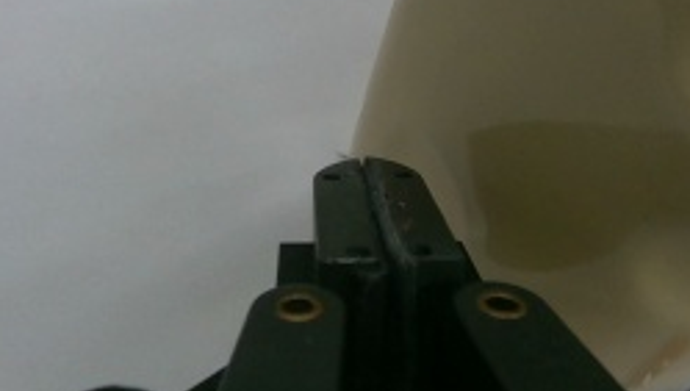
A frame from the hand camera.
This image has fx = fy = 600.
Please report the distance between the lens and the spot at pixel (428, 145).
(a) 21.6 centimetres
(b) 11.3 centimetres
b
Please report the distance between the lens and the spot at pixel (386, 173).
(a) 10.4 centimetres
(b) 17.8 centimetres
a
Looking at this photo, what's the depth of the spot at pixel (295, 98)?
(a) 9.5 centimetres
(b) 18.2 centimetres
b
